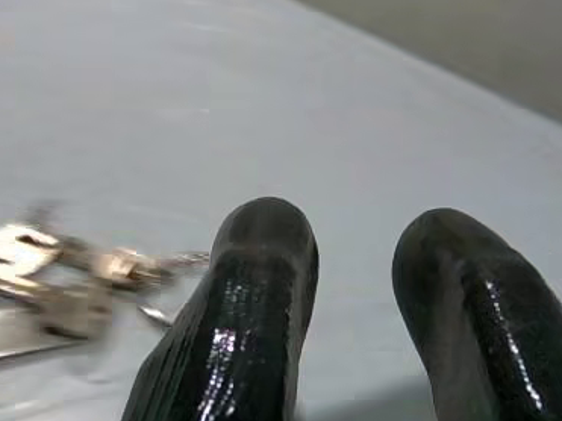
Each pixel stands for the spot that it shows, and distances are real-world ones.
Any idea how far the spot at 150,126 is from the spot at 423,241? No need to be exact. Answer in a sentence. The straight-line distance between the spot at 150,126 and the spot at 423,241 is 326 mm.
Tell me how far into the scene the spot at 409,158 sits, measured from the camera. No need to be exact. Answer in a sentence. The spot at 409,158 lies at roughly 386 mm from the camera.
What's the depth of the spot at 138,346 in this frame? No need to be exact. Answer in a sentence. The spot at 138,346 has a depth from the camera of 228 mm.
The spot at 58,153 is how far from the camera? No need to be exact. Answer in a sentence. Relative to the camera, the spot at 58,153 sits at a depth of 352 mm.
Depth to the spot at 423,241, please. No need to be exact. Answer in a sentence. The camera sees the spot at 423,241 at a depth of 91 mm.
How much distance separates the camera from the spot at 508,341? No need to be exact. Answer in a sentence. In camera coordinates, the spot at 508,341 has a depth of 65 mm.
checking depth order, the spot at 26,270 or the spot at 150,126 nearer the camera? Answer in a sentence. Depth-wise, of the spot at 26,270 and the spot at 150,126, the nearer is the spot at 26,270.
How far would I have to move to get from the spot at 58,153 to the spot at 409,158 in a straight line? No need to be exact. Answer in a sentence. The estimated distance from the spot at 409,158 to the spot at 58,153 is 209 mm.
